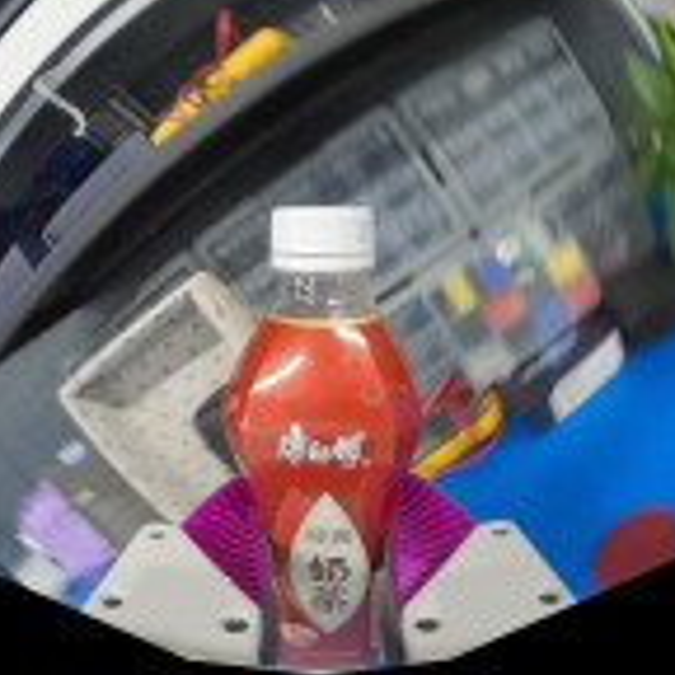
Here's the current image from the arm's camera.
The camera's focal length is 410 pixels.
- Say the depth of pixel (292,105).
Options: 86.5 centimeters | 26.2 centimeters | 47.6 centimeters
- 47.6 centimeters
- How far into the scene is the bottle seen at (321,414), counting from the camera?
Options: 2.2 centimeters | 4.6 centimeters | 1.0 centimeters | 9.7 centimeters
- 9.7 centimeters
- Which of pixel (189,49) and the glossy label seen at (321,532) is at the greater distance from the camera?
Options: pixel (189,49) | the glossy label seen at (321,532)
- pixel (189,49)
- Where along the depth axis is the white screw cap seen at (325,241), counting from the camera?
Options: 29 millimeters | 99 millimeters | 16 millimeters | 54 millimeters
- 99 millimeters
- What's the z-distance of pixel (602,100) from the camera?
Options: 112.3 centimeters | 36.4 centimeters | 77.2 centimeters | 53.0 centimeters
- 53.0 centimeters
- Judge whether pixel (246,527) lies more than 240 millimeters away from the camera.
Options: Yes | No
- No
